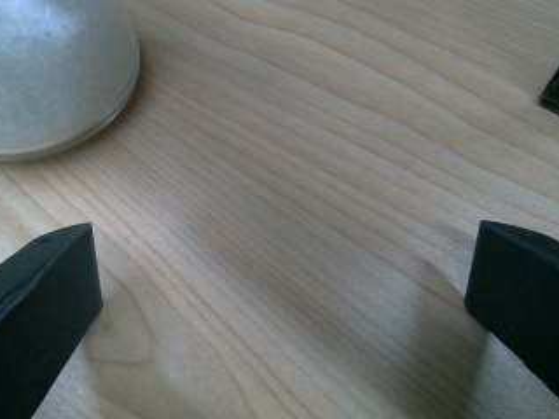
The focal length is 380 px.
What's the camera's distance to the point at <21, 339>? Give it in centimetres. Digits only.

5.9

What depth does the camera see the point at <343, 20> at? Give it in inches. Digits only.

6.7

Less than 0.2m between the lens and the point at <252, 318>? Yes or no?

yes

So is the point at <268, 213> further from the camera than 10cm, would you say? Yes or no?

yes

